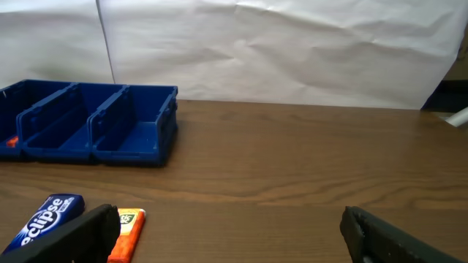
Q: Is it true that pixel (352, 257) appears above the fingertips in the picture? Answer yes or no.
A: No.
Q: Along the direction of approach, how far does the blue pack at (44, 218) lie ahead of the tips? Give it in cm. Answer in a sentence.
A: Measured along the approach axis, the fingertips are short of the blue pack at (44, 218) by 7.5 centimeters.
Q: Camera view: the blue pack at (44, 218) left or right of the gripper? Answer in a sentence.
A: The blue pack at (44, 218) is positioned to the gripper's left.
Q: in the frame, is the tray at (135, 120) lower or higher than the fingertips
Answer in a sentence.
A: The tray at (135, 120) is higher in the frame.
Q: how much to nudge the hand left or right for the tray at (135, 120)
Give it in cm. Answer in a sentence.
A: The side offset from the fingertips to the tray at (135, 120) works out to 20.5 centimeters to the left.
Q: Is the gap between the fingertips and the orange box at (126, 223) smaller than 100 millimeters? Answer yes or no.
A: no
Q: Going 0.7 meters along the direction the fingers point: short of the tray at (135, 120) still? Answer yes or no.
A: no
